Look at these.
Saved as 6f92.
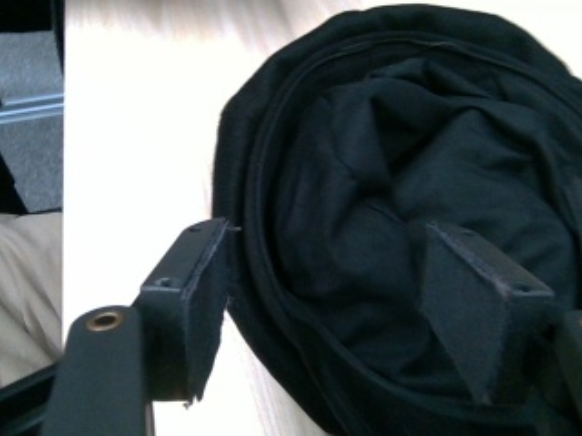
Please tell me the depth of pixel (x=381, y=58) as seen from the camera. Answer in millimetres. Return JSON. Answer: {"result_mm": 222}
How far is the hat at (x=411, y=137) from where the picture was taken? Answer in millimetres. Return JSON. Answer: {"result_mm": 195}
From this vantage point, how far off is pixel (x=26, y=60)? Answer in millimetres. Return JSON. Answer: {"result_mm": 1150}
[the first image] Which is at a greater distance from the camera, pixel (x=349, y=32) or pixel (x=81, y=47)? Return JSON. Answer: {"result": "pixel (x=81, y=47)"}
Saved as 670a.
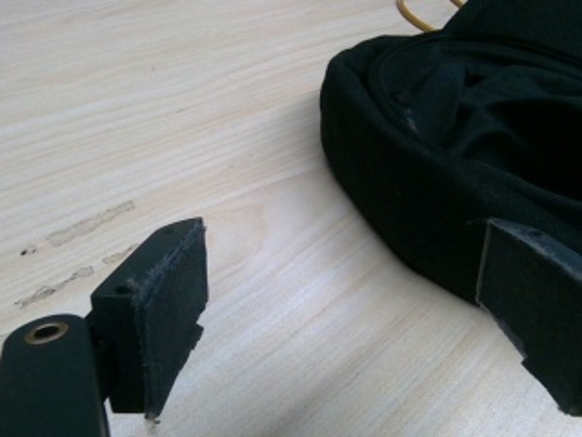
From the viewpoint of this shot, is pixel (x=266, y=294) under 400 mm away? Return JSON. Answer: {"result": true}
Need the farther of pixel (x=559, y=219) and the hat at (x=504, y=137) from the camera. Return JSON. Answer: {"result": "hat at (x=504, y=137)"}
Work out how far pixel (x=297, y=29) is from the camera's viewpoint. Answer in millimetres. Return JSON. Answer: {"result_mm": 338}
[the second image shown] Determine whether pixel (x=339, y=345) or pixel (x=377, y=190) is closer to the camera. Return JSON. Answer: {"result": "pixel (x=339, y=345)"}
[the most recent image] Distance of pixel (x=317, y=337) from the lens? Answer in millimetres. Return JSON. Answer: {"result_mm": 158}
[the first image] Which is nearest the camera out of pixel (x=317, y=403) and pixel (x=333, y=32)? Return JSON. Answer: {"result": "pixel (x=317, y=403)"}
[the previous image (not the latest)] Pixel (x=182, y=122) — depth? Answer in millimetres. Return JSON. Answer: {"result_mm": 250}
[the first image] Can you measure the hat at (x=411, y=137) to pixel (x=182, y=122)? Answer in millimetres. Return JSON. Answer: {"result_mm": 141}
